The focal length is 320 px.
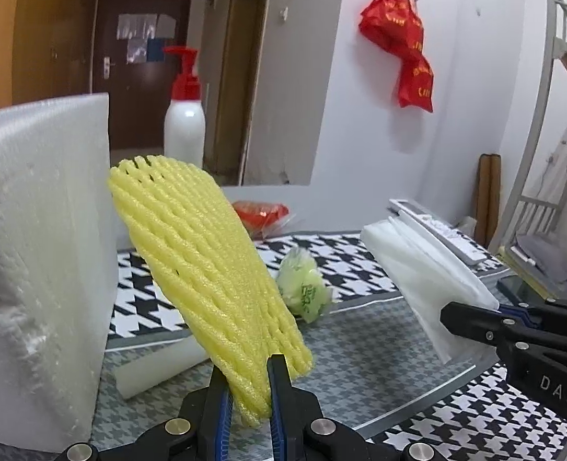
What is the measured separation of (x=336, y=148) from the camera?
1.431m

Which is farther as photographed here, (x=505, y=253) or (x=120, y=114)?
(x=120, y=114)

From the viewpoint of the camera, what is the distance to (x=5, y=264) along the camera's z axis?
0.070 meters

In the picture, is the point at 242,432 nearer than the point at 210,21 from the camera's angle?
Yes

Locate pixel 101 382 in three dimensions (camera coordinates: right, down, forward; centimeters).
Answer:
(-11.6, 9.4, 16.4)

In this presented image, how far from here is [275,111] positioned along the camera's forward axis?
1.729m

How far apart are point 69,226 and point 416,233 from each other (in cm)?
21.7

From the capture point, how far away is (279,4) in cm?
154.4

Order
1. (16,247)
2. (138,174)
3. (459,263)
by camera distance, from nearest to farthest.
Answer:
(16,247)
(138,174)
(459,263)

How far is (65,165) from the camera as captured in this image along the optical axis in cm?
12.0

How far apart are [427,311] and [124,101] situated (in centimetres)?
378.7

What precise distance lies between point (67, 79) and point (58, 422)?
8.090 ft

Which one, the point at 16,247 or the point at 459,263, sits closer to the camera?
the point at 16,247

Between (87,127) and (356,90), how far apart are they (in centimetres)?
137.8

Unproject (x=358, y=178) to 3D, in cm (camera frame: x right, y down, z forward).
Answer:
(37.2, -26.4, 156.2)

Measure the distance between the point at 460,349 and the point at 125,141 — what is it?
3.864 metres

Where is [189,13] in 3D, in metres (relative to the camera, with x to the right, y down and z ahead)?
(-0.952, -2.514, 2.930)

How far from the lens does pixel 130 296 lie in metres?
0.242

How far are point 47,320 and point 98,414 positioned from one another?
0.089m

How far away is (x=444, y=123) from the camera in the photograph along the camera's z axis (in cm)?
163.2

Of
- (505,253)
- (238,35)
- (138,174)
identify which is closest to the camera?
(138,174)

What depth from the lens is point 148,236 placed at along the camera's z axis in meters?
0.103

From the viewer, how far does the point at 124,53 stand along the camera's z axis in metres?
2.852
